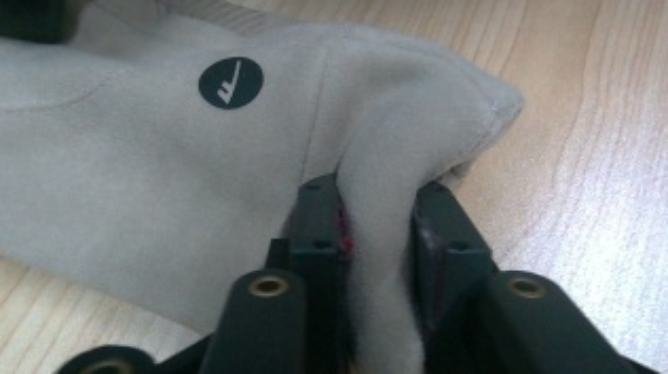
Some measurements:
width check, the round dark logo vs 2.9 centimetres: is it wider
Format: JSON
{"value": false}
